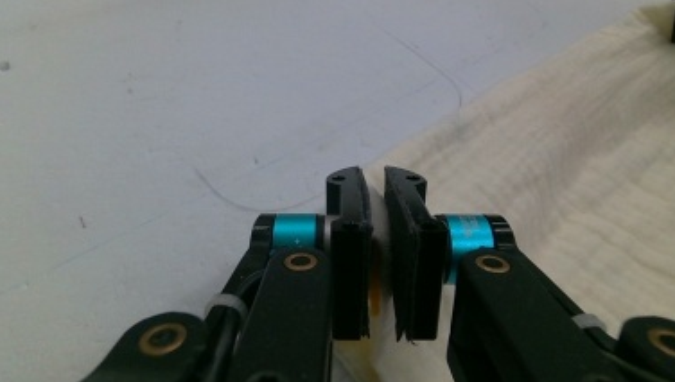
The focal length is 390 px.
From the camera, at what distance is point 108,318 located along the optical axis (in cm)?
11.7

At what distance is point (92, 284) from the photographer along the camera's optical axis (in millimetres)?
123

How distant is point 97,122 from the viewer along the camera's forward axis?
0.16m

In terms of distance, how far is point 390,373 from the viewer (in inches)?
3.99

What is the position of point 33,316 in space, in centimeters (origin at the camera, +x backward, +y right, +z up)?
(-11.5, -9.0, -3.7)

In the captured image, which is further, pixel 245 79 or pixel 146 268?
pixel 245 79

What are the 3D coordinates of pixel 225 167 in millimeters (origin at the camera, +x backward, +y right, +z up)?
(-159, -46, 10)

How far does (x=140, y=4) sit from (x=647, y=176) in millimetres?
285

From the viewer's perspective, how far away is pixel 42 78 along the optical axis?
175 mm

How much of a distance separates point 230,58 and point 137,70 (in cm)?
4.6

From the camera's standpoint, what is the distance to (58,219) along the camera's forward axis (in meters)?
0.13

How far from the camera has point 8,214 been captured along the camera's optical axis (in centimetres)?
13.3

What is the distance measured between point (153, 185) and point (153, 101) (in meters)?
0.05

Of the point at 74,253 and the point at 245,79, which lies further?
the point at 245,79

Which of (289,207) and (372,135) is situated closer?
(289,207)

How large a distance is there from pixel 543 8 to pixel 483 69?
118 mm

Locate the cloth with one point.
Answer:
(582,147)

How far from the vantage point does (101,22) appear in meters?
0.21
